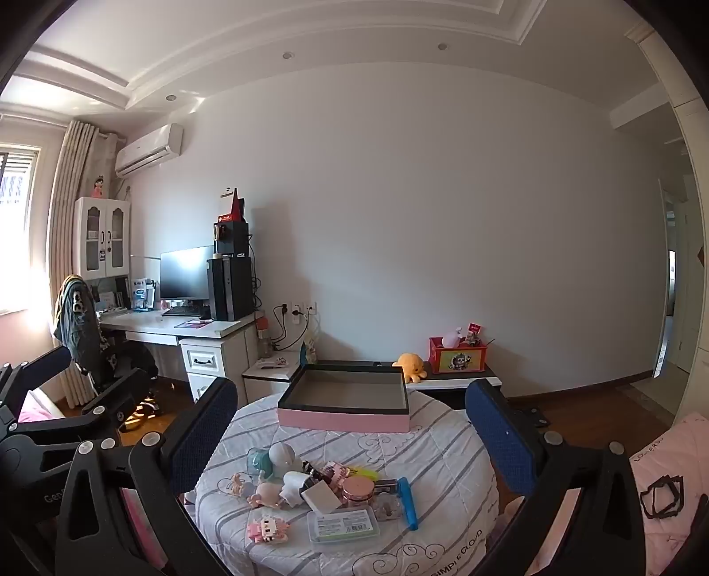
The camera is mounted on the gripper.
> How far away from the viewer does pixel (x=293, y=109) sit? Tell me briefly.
Pixel (x=293, y=109) appears at a camera distance of 160.6 cm.
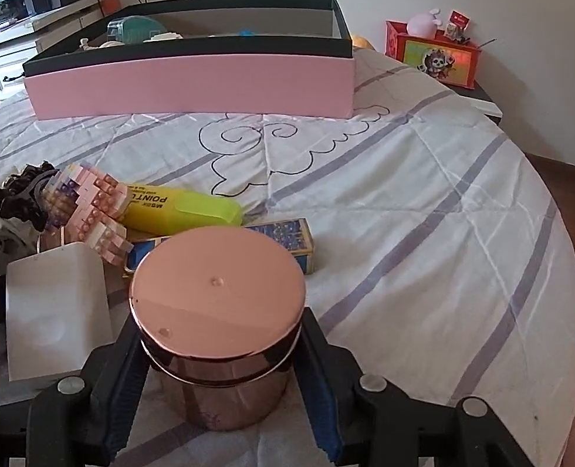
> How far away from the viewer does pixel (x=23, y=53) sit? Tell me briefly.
Pixel (x=23, y=53) appears at a camera distance of 82.2 cm.
